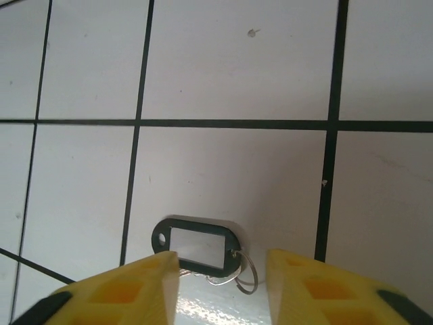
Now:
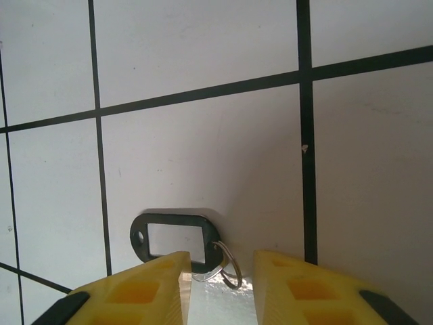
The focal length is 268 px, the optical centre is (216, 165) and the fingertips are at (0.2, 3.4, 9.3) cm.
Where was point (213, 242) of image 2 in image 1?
[233, 251]
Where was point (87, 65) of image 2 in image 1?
[134, 79]
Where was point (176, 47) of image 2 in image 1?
[223, 81]
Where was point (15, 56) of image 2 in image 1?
[61, 59]
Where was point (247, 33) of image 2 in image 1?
[288, 83]
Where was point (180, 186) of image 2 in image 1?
[208, 198]
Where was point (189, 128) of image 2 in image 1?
[223, 150]
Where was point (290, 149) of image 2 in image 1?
[311, 182]
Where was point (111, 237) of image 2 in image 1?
[130, 237]
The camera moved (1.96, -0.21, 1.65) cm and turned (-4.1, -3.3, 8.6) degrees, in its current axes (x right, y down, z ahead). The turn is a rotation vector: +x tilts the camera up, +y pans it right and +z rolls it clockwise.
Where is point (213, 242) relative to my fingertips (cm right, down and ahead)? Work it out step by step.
Same point in image 1: (233, 251)
Lens distortion: small
Without the rotation = (233, 251) rotated by (4.1, 3.3, -8.6) degrees = (259, 226)
Parallax in x = 259 - 213 = 46 px
Pixels from centre = 259 - 216 = 43 px
Depth = (focal length * move right - pixels from centre * move ahead) / parallax = (268 * 1.96 - 43 * 1.65) / 46 = (525.28 - 70.95) / 46 = 454.33 / 46 = 9.9 cm
Right of the camera = (x - centre x) * depth / focal length = (213 - 216) * 9.9 / 268 = -0.1 cm
Down from the camera = (y - centre y) * depth / focal length = (242 - 165) * 9.9 / 268 = 2.8 cm
From the fingertips = (right, down, depth) - fingertips = (-0.1, 2.8, 9.9) - (0.2, 3.4, 9.3) = (-0.3, -0.6, 0.6) cm
Between the fingers? maybe
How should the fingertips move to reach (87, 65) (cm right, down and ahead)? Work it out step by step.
Same point in image 1: (134, 79)
Lens distortion: small
Without the rotation = (134, 79) rotated by (4.1, 3.3, -8.6) degrees = (135, 71)
Parallax in x = 135 - 87 = 48 px
Pixels from centre = 135 - 216 = -81 px
Depth = (focal length * move right - pixels from centre * move ahead) / parallax = (268 * 1.96 - (-81) * 1.65) / 48 = (525.28 - (-133.65)) / 48 = 658.93 / 48 = 13.7 cm
Right of the camera = (x - centre x) * depth / focal length = (87 - 216) * 13.7 / 268 = -6.6 cm
Down from the camera = (y - centre y) * depth / focal length = (65 - 165) * 13.7 / 268 = -5.1 cm
From the fingertips = (right, down, depth) - fingertips = (-6.6, -5.1, 13.7) - (0.2, 3.4, 9.3) = (-6.8, -8.5, 4.4) cm
Between the fingers? no
